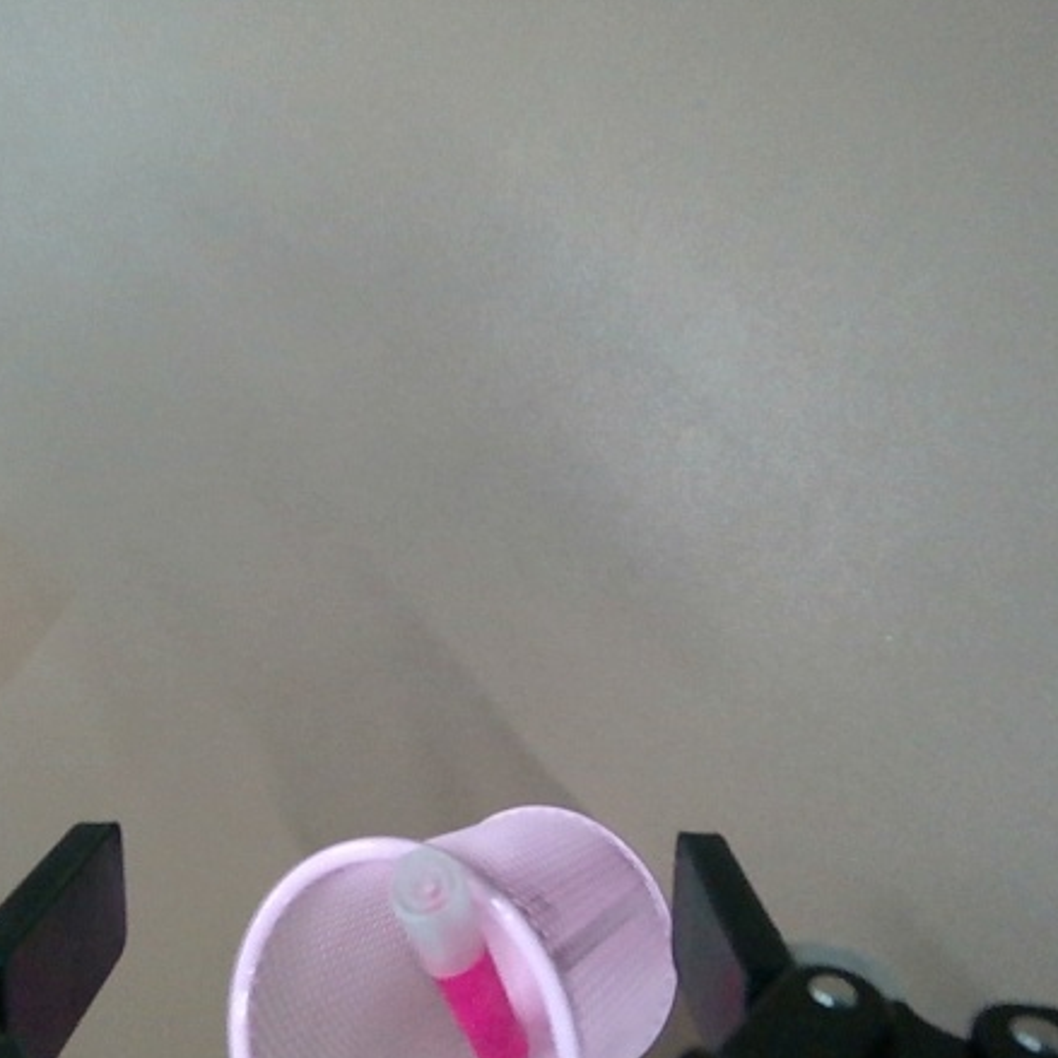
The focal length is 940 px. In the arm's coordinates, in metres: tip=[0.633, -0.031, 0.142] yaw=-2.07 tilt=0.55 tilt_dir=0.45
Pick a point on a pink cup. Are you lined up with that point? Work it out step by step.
Pink cup: at (608, 897)
Spot straight below the gripper: (627, 823)
Error right in the image: about 0.004 m
Error up in the image: about -0.016 m
Image right, in the arm's axes = (cos(yaw), sin(yaw)) = (cos(-2.07), sin(-2.07)) = (-0.479, -0.878)
Image up, in the arm's axes = (-sin(yaw), cos(yaw)) = (0.878, -0.479)
Move = error right * image right + error up * image up = 0.004 * (-0.479, -0.878) + (-0.016) * (0.878, -0.479) = (-0.016, 0.004) m
New position = tip + move = (0.633, -0.031) + (-0.016, 0.004) = (0.617, -0.027) m
Length of the move = sqrt((-0.016)^2 + 0.004^2) = 0.016 m
Lined up (within 0.02 m)? 0.016 < 0.02, so yes
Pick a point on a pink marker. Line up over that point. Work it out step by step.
Pink marker: at (468, 974)
Spot straight below the gripper: (627, 823)
Error right in the image: about -0.017 m
Error up in the image: about -0.029 m
Image right, in the arm's axes = (cos(yaw), sin(yaw)) = (cos(-2.07), sin(-2.07)) = (-0.479, -0.878)
Image up, in the arm's axes = (-sin(yaw), cos(yaw)) = (0.878, -0.479)
Move = error right * image right + error up * image up = -0.017 * (-0.479, -0.878) + (-0.029) * (0.878, -0.479) = (-0.017, 0.029) m
New position = tip + move = (0.633, -0.031) + (-0.017, 0.029) = (0.616, -0.002) m
Length of the move = sqrt((-0.017)^2 + 0.029^2) = 0.034 m
Lined up already (within 0.02 m)? 0.034 >= 0.02, so no
